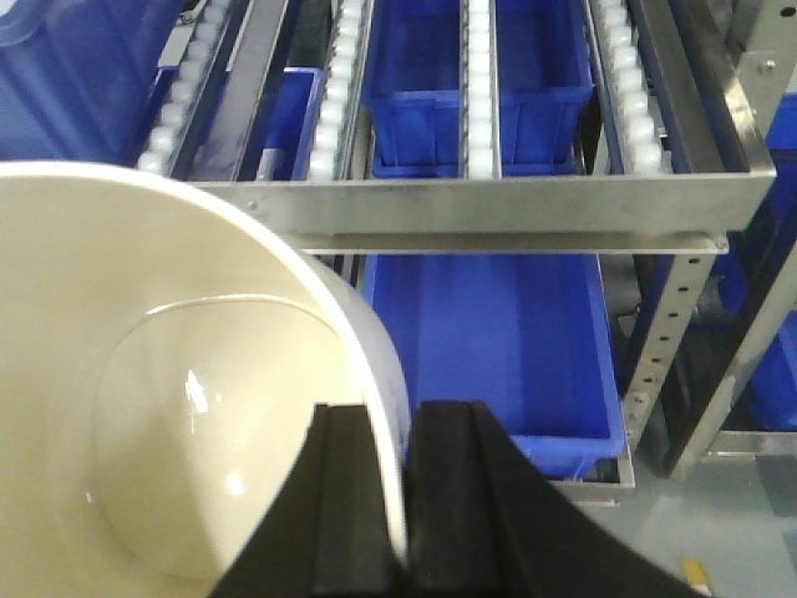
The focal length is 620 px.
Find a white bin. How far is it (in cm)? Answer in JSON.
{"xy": [161, 410], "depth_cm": 17.6}
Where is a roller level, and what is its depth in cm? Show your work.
Position in the image: (480, 75)
Edge pixels: (461, 89), (498, 89)
Size in pixels = 498 - 461 = 37 px
Actual size: about 3.7 cm
Distance from the camera = focal length * actual size / size in pixels = 620 * 3.7 / 37 = 62.0 cm
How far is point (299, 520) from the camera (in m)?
0.081
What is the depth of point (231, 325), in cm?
17.3
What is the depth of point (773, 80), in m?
0.521
